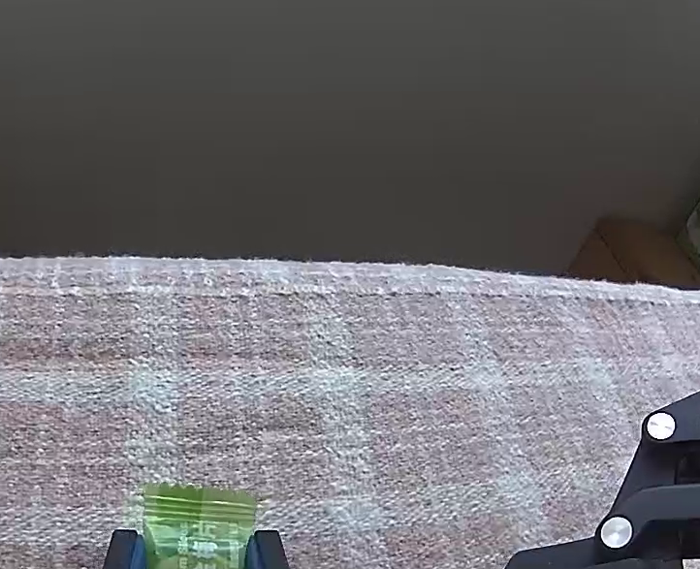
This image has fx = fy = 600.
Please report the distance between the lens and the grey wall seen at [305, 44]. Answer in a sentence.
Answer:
The grey wall seen at [305, 44] appears at a camera distance of 0.52 metres.
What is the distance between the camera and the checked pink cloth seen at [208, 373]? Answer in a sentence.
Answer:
The image puts the checked pink cloth seen at [208, 373] at a depth of 0.15 metres.
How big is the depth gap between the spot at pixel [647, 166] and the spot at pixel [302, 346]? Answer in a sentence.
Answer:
Measured from the camera, the spot at pixel [647, 166] sits behind the spot at pixel [302, 346] by 0.58 metres.
